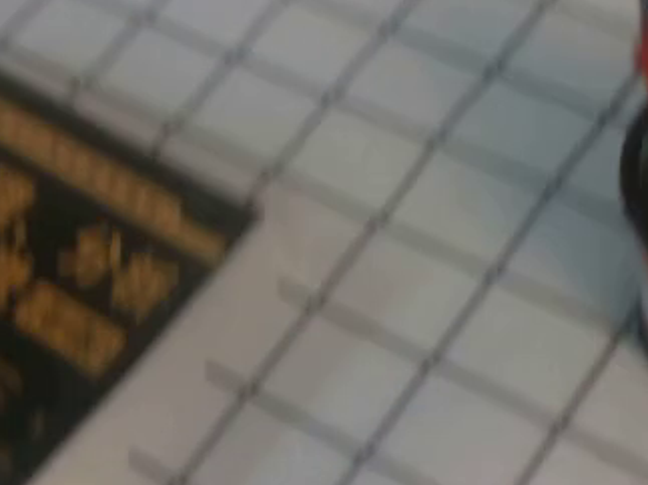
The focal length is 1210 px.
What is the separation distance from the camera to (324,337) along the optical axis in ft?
1.352

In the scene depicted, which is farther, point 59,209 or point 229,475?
point 59,209

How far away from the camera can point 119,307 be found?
1.388 ft

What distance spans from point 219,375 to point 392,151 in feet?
0.338

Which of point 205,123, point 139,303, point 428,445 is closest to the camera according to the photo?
point 428,445

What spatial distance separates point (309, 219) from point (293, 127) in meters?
0.042

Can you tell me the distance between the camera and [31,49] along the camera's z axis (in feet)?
1.671

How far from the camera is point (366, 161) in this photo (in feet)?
1.453

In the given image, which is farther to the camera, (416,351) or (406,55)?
(406,55)

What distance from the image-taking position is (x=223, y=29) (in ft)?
1.606

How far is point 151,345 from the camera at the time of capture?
0.417 m

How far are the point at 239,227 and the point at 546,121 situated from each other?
0.116m

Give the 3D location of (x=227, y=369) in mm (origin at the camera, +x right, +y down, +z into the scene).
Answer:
(-33, 44, 415)

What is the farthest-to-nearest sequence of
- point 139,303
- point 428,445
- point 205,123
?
point 205,123 > point 139,303 > point 428,445

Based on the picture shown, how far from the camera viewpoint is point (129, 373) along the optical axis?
1.359 ft

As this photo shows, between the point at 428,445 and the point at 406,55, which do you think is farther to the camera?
the point at 406,55

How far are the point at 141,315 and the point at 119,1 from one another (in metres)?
0.156

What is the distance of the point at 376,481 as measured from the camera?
38.1 centimetres

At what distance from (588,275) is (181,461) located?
148 millimetres

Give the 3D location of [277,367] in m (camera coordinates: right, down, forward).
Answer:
(-0.016, 0.043, 0.411)

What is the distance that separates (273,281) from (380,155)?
0.062 metres

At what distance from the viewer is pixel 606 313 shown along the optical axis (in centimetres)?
38.9

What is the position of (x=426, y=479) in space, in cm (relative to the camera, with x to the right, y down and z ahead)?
(3.2, 7.5, 37.7)
